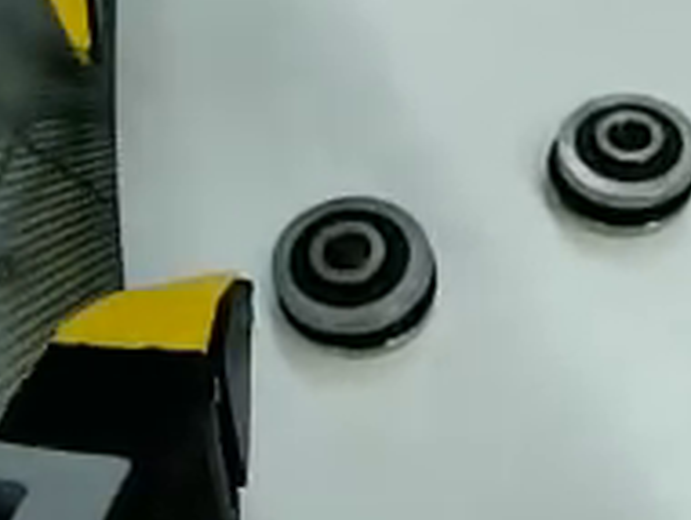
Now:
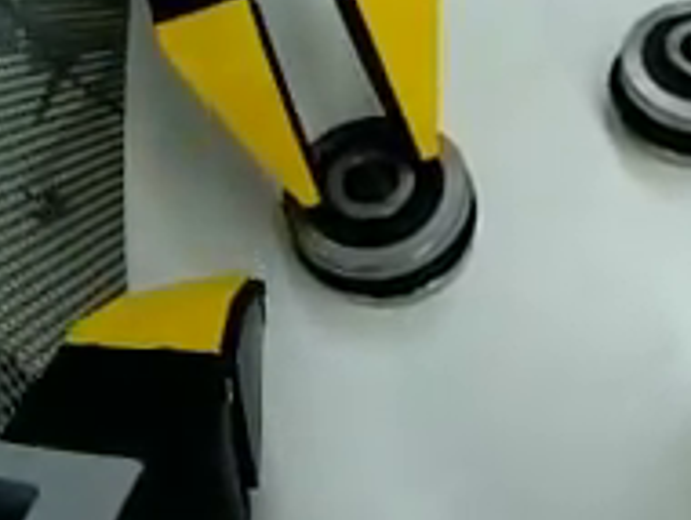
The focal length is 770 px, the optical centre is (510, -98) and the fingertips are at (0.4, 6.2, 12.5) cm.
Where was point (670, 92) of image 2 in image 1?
[600, 174]
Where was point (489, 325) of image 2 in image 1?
[451, 378]
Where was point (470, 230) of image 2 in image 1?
[431, 296]
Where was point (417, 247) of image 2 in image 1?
[384, 308]
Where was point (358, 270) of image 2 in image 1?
[333, 326]
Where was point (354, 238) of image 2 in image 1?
[330, 297]
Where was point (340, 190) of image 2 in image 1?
[319, 256]
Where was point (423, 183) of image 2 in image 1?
[391, 254]
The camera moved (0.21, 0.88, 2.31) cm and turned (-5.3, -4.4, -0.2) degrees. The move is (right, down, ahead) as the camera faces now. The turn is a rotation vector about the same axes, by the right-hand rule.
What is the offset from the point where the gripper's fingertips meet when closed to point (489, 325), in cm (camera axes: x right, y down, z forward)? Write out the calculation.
Match in image 1: (451, 378)
Lens distortion: too large to triangulate
Estimated depth ≈ 14.6 cm
Right of the camera ≈ -0.5 cm
Down from the camera ≈ 9.0 cm
Offset = (right, down, depth) - fingertips = (-0.5, 9.0, 14.6) - (0.4, 6.2, 12.5) = (-0.9, 2.8, 2.1) cm
Between the fingers? no
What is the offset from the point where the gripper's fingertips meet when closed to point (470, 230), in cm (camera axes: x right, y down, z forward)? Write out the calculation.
Match in image 1: (431, 296)
Lens distortion: too large to triangulate
Estimated depth ≈ 15.6 cm
Right of the camera ≈ -0.9 cm
Down from the camera ≈ 7.1 cm
Offset = (right, down, depth) - fingertips = (-0.9, 7.1, 15.6) - (0.4, 6.2, 12.5) = (-1.3, 0.9, 3.1) cm
Between the fingers? no
